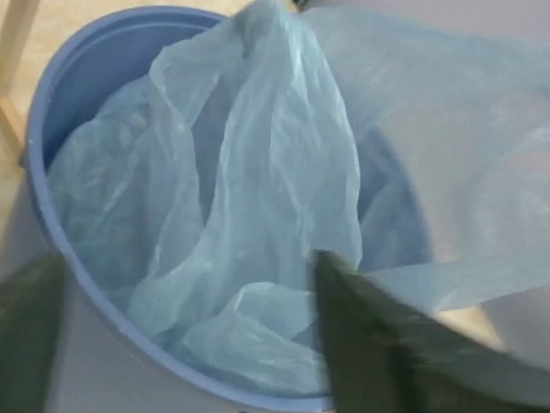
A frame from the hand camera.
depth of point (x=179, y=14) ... 357 millimeters
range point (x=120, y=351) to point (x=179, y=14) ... 208 millimeters
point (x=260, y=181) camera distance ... 256 millimeters
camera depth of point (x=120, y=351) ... 258 millimeters
